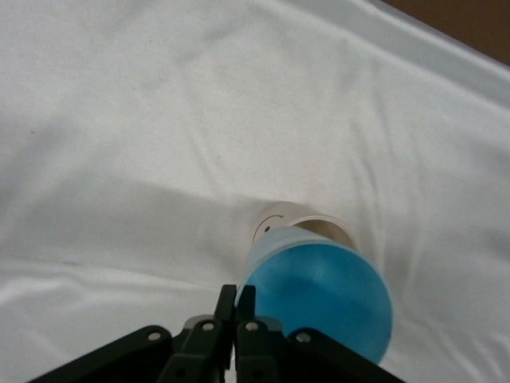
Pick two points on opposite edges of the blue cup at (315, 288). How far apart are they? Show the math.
True span: about 8.2 cm
Edge pixels: (246, 267), (391, 312)
Span in pixels = sqrt((391 - 246)^2 + (312 - 267)^2) = 152 px
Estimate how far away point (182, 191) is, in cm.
32.1
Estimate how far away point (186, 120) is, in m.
0.31
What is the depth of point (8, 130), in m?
0.28
